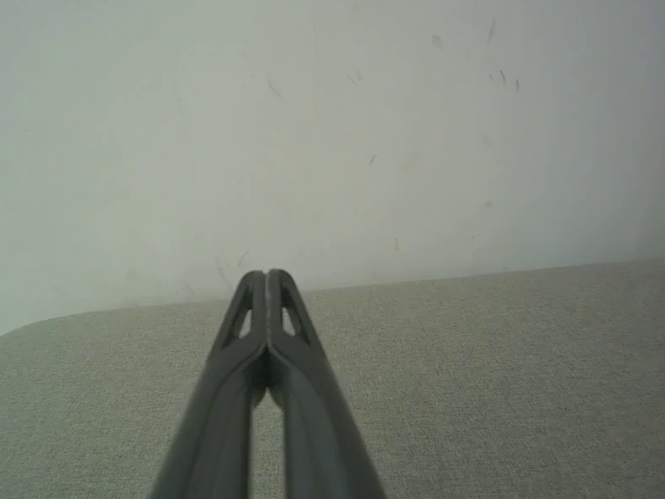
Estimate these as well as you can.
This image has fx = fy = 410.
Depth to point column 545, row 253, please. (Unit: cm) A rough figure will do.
64 centimeters

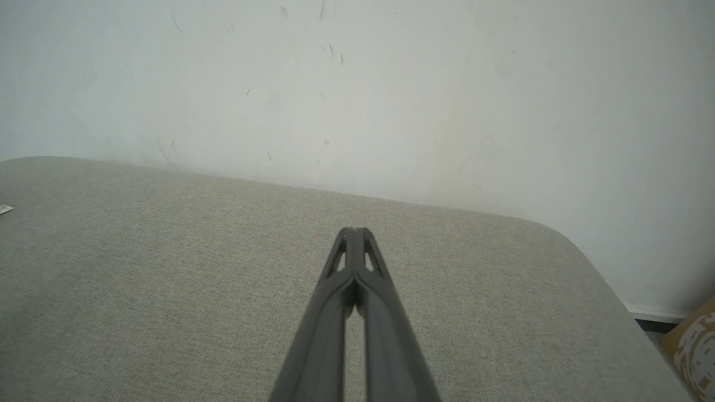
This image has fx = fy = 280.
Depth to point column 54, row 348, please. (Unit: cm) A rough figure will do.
21 centimeters

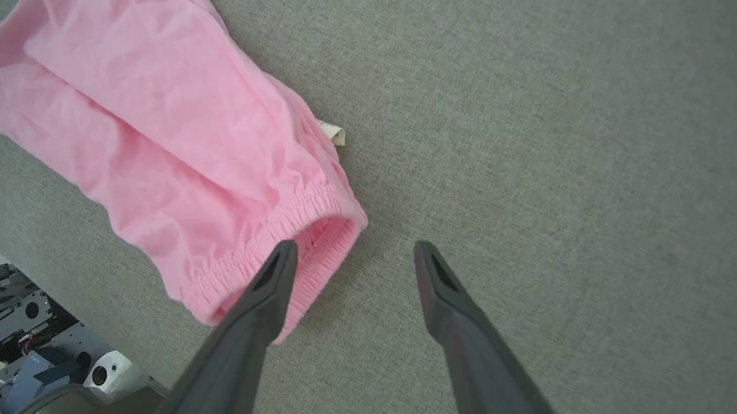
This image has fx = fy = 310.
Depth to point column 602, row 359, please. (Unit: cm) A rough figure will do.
18 centimeters

